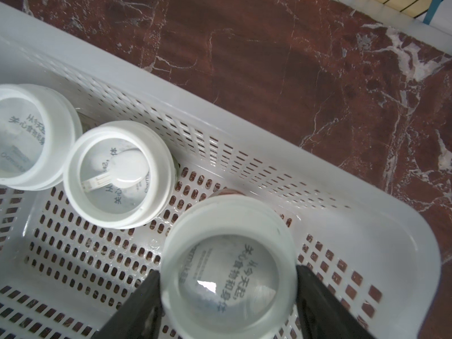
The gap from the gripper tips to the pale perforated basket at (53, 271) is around 9.4 inches.
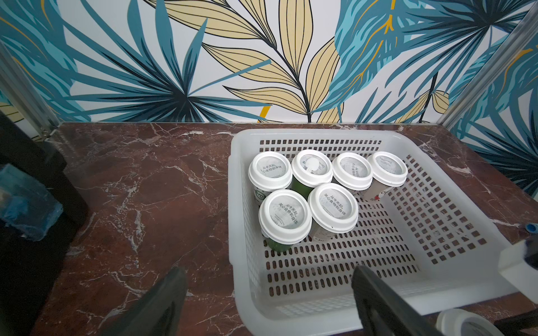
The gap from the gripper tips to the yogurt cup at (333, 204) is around 8.3 inches.
